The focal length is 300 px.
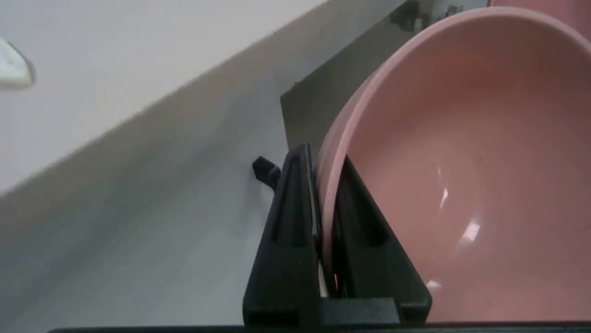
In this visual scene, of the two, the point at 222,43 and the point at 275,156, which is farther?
the point at 275,156

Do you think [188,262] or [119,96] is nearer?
[119,96]

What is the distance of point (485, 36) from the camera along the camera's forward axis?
0.112 metres

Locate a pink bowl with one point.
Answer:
[462, 166]

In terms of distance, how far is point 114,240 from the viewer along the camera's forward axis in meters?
0.169

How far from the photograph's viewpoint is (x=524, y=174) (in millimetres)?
151

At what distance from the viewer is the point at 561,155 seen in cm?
14.1

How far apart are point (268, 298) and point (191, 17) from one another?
0.614 ft

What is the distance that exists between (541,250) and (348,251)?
0.133 meters

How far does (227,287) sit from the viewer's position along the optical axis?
302mm

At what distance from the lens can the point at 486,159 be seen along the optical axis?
0.155 m

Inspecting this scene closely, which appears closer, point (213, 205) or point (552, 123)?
point (552, 123)

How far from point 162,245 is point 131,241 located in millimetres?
27

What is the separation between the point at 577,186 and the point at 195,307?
28.5 centimetres

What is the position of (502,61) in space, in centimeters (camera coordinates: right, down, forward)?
(8.8, -4.6, 12.5)

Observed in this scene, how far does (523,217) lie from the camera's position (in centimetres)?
15.2

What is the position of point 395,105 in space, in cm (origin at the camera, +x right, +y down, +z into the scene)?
(4.5, -2.8, 13.3)

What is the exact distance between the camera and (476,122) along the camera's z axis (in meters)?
0.150
